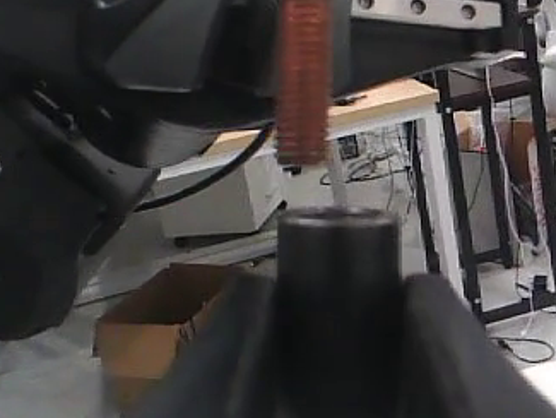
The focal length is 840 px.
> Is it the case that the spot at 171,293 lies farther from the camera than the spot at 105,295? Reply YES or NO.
NO.
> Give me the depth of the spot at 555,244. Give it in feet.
About 7.6 feet.
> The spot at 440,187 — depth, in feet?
About 6.5 feet.
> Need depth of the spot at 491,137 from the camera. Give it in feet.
About 7.8 feet.
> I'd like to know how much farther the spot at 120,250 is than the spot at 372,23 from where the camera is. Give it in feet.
About 10.5 feet.
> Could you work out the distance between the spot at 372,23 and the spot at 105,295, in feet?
About 9.5 feet.
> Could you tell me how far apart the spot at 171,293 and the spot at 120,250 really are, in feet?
About 3.4 feet.
